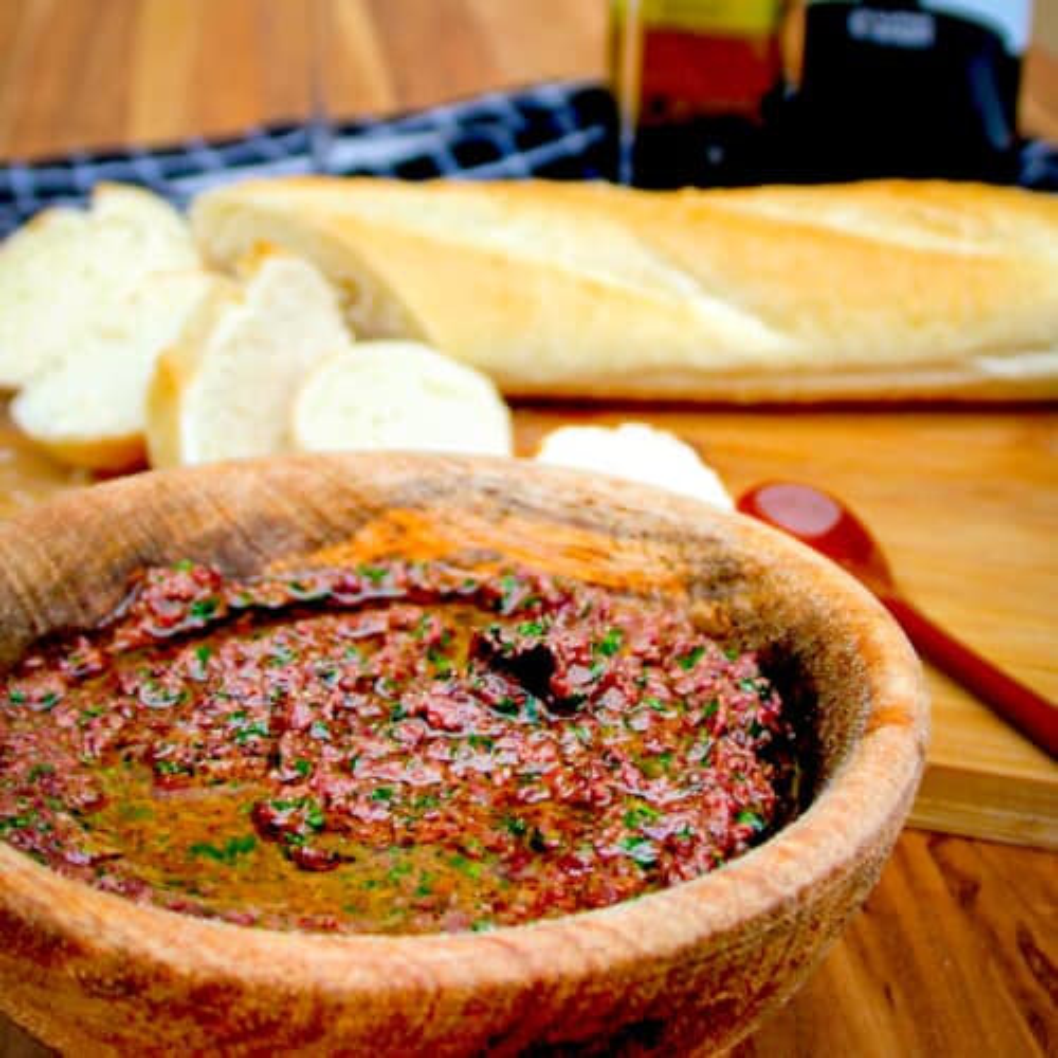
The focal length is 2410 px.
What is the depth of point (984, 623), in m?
0.626
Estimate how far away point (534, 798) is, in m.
0.478
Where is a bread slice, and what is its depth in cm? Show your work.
Pixel: (398, 403)
Edge pixels: (297, 396), (508, 411)
Size in the image = sqrt((508 - 297)**2 + (411 - 396)**2) = 212 px
Real size ~ 6.0 cm
Depth = focal length * real size / size in the image = 2410 * 6.0 / 212 = 68.2 cm
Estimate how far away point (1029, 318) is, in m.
0.729
